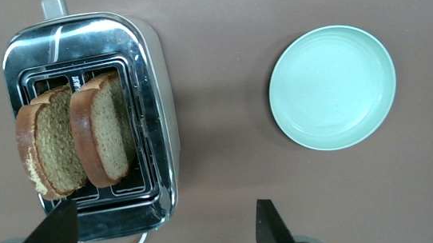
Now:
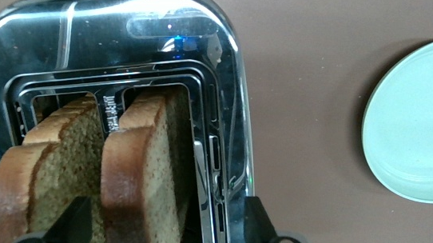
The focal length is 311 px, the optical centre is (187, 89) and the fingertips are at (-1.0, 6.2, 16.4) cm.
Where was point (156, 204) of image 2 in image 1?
[102, 129]
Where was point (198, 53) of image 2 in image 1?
[120, 48]
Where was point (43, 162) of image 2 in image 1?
[41, 111]
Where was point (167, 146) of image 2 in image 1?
[111, 104]
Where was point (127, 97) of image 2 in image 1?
[85, 76]
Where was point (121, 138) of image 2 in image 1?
[79, 93]
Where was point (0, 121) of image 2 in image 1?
[16, 96]
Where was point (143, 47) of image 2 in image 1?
[90, 48]
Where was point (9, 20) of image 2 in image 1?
[18, 40]
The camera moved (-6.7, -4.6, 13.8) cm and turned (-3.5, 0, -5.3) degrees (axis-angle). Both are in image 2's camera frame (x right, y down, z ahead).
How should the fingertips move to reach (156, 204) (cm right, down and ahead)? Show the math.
Same point in image 1: (102, 129)
Lens distortion: small
With the camera's turn undone = (102, 129) rotated by (3.5, 0, 5.3) degrees = (100, 102)
Disparity in y = 102 - 204 = -102 px
Pixels from centre = 102 - 89 = 13 px
Depth = (focal length · move down - pixels from centre · move ahead) / disparity = (311 · (-4.6) - 13 · 13.8) / (-102) = (-1430.6 - 179.4) / (-102) = -1610 / (-102) = 15.8 cm
Right of the camera = (x - centre x) · depth / focal length = (156 - 187) · 15.8 / 311 = -1.6 cm
Down from the camera = (y - centre y) · depth / focal length = (204 - 89) · 15.8 / 311 = 5.8 cm
From the fingertips = (right, down, depth) - fingertips = (-1.6, 5.8, 15.8) - (-1.0, 6.2, 16.4) = (-0.6, -0.4, -0.6) cm
Is that point where the fingertips would close? yes
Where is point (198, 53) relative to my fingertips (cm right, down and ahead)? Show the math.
Same point in image 1: (120, 48)
Lens distortion: small
With the camera's turn undone = (120, 48) rotated by (3.5, 0, 5.3) degrees = (124, 22)
Disparity in x = 124 - 198 = -74 px
Pixels from centre = 124 - 187 = -63 px
Depth = (focal length · move right - pixels from centre · move ahead) / disparity = (311 · (-6.7) - (-63) · 13.8) / (-74) = (-2083.7 - (-869.4)) / (-74) = -1214.3 / (-74) = 16.4 cm
Right of the camera = (x - centre x) · depth / focal length = (198 - 187) · 16.4 / 311 = 0.6 cm
Down from the camera = (y - centre y) · depth / focal length = (53 - 89) · 16.4 / 311 = -1.9 cm
From the fingertips = (right, down, depth) - fingertips = (0.6, -1.9, 16.4) - (-1.0, 6.2, 16.4) = (1.6, -8.1, 0.0) cm
Is that point where the fingertips would close? no
